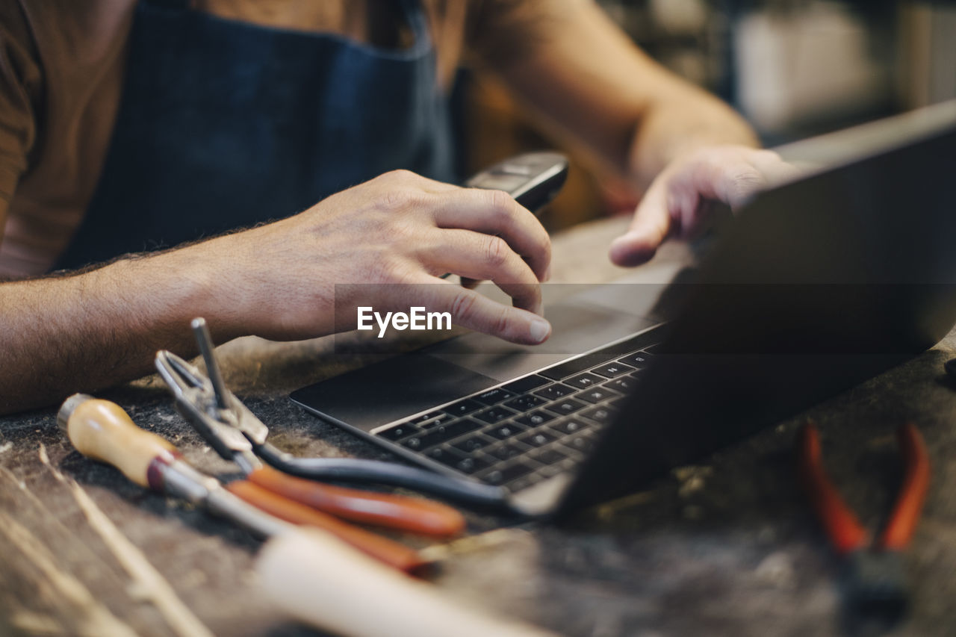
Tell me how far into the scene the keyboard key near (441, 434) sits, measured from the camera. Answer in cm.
Around 55.2 centimeters.

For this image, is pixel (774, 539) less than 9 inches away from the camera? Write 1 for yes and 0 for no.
0

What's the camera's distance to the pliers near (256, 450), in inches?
22.7 inches, roughly.

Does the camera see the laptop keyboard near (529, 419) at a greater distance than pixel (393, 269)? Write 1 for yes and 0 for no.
0

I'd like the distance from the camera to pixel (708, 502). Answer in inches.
Roughly 19.5 inches.

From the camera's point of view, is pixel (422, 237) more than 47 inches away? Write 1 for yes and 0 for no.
0

